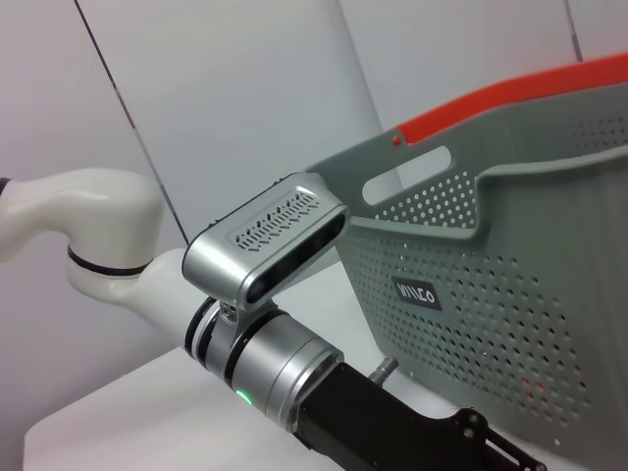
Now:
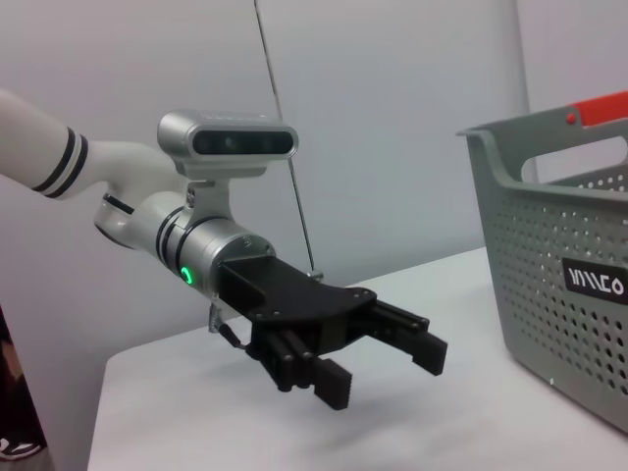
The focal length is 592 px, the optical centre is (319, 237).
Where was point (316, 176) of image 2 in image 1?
[198, 212]
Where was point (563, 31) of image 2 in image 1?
[392, 48]
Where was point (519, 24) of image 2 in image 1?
[355, 43]
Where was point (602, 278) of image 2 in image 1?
[419, 290]
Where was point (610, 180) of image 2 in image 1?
[440, 184]
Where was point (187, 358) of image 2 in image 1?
[101, 414]
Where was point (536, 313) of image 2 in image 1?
[387, 320]
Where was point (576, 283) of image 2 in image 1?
[404, 295]
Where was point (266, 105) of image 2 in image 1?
[135, 155]
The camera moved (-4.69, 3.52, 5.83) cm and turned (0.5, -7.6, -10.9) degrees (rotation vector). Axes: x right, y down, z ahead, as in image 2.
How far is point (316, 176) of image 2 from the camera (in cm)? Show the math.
Same point in image 1: (198, 212)
Lens distortion: small
Corrected for the turn = (198, 212) rotated by (-0.5, 7.6, 10.9) degrees = (284, 203)
Parallax in x = 284 − 316 = -32 px
Pixels from centre = 284 − 319 = -35 px
Depth = (focal length × move right − pixels from centre × move ahead) ÷ parallax = (592 × (-4.69) − (-35) × 5.83) ÷ (-32) = (-2776.48 − (-204.05)) ÷ (-32) = -2572.43 ÷ (-32) = 80.4 cm
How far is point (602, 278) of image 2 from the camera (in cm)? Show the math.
Same point in image 1: (419, 290)
Lens distortion: small
Corrected for the turn = (419, 290) rotated by (-0.5, 7.6, 10.9) degrees = (489, 323)
Parallax in x = 489 − 602 = -113 px
Pixels from centre = 489 − 319 = 170 px
Depth = (focal length × move right − pixels from centre × move ahead) ÷ parallax = (592 × (-4.69) − 170 × 5.83) ÷ (-113) = (-2776.48 − 991.1) ÷ (-113) = -3767.58 ÷ (-113) = 33.3 cm
